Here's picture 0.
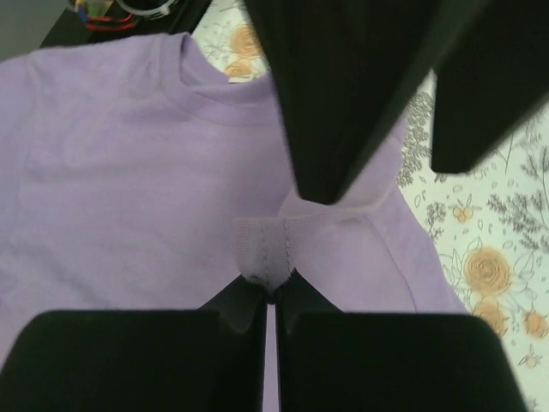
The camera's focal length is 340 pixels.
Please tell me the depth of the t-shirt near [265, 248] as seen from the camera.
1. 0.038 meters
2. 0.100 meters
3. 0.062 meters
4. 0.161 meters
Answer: 2.
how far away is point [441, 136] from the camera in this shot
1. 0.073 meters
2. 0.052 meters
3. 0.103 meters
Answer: 3.
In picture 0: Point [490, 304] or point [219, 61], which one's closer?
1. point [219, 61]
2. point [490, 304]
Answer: 2.
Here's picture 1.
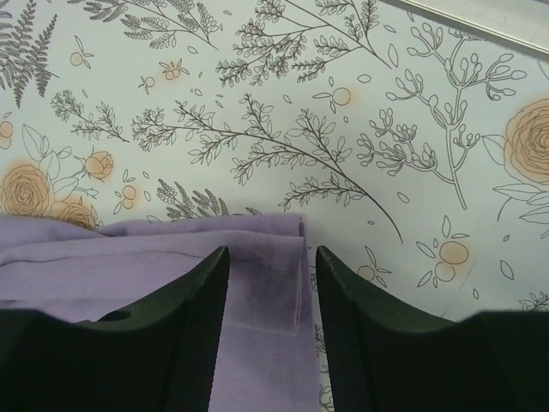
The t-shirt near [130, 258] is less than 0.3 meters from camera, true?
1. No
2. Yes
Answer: 2.
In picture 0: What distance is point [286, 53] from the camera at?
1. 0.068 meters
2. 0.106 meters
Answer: 1.
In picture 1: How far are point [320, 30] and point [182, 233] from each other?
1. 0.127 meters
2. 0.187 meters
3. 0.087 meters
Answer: 1.
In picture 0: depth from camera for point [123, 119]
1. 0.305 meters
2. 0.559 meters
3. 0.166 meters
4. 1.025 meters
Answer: 1.
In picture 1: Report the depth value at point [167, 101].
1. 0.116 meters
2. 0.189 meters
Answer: 2.
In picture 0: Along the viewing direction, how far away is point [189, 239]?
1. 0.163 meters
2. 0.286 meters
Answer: 2.
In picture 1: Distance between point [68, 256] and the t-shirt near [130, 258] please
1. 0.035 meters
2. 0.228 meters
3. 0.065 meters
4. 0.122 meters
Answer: 1.
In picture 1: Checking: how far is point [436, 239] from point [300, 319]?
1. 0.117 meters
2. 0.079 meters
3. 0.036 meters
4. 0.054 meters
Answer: 2.
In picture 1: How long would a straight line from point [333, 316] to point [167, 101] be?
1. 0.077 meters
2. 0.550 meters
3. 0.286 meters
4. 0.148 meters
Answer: 4.
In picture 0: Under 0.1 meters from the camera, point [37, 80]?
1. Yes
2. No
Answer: 2.
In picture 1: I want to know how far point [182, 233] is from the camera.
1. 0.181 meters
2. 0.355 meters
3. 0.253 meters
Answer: 1.
